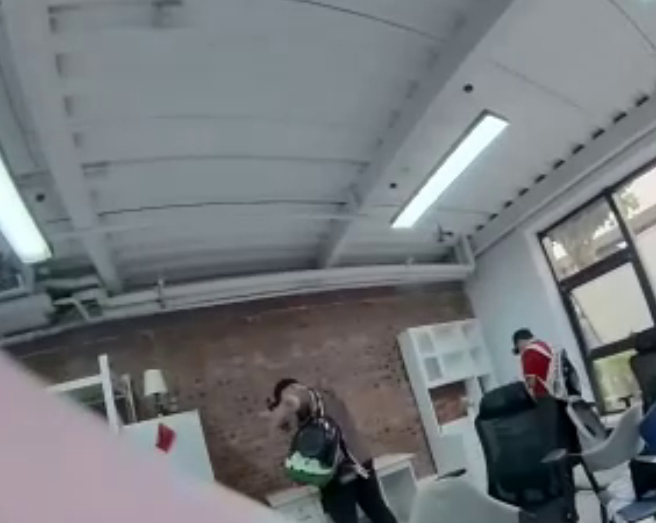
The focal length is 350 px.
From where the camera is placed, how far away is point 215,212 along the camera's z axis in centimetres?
269.9

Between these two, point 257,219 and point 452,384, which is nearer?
point 257,219

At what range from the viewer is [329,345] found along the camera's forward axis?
3.343 metres

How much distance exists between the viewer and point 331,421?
2026 millimetres

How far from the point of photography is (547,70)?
1999mm

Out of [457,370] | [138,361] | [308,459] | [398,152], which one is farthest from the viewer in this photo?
[457,370]

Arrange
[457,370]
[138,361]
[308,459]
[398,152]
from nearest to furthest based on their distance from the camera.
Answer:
[308,459] < [398,152] < [138,361] < [457,370]

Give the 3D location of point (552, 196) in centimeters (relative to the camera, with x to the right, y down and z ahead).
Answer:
(208.5, -74.9, 306.2)

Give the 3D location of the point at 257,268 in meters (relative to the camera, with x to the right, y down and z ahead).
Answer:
(-0.693, 0.055, 3.572)

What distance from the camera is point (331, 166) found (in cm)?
258.0

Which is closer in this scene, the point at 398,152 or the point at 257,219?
the point at 398,152

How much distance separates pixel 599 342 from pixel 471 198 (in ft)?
6.545

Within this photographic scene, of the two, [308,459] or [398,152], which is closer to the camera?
[308,459]

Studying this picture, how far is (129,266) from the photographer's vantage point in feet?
9.555

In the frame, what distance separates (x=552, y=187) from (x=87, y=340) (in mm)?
4320

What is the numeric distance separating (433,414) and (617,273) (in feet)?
7.645

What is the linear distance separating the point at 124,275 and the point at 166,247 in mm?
519

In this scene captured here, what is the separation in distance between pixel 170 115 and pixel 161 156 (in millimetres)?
307

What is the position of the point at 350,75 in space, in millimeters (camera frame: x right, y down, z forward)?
(88, -1013, 1941)

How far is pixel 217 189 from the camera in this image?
2496 millimetres

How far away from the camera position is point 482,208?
137.72 inches

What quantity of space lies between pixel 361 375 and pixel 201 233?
1.901 meters

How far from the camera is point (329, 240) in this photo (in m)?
3.362
